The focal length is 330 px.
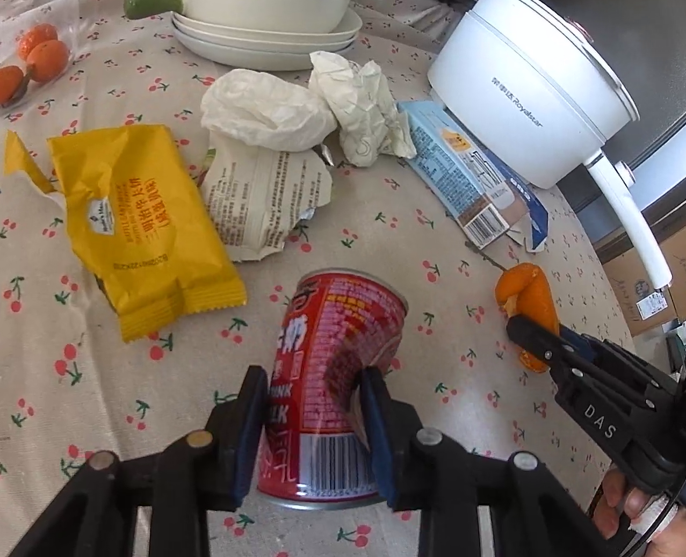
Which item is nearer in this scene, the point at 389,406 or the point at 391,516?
the point at 389,406

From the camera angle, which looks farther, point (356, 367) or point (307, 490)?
point (356, 367)

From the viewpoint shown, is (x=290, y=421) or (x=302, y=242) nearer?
(x=290, y=421)

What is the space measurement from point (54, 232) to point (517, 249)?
0.33m

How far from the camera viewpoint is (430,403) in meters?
0.17

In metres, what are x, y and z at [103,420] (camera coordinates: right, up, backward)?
(-0.095, -0.057, -0.098)

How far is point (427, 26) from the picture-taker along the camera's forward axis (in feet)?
1.24

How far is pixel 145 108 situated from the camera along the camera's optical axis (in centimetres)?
17.0

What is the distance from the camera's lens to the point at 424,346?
0.18 m

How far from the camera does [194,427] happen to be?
0.12 metres

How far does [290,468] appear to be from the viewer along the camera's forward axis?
0.266ft

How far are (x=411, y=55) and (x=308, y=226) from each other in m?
0.35

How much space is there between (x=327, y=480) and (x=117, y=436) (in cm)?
8.8

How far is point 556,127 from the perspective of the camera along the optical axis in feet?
0.83

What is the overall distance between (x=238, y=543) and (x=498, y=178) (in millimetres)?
269

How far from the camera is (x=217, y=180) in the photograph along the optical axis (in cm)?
15.2

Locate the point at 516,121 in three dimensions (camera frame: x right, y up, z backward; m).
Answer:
(0.175, 0.156, -0.268)

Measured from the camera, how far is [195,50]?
199 mm

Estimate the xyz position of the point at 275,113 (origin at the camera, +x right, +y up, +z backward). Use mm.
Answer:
(-30, 79, -141)

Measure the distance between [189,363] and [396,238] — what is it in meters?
0.13

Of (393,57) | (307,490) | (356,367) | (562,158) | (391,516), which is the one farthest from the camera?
(393,57)

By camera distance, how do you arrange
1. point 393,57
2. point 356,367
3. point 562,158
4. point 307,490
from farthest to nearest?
point 393,57
point 562,158
point 356,367
point 307,490

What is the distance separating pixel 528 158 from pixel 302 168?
263 mm
